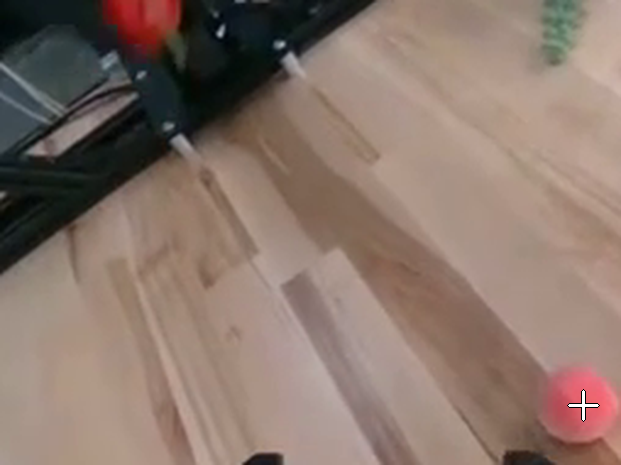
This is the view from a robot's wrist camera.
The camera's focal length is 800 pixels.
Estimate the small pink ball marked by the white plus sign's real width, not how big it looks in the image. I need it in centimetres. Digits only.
3.2
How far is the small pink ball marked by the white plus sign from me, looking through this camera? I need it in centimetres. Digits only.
33.0
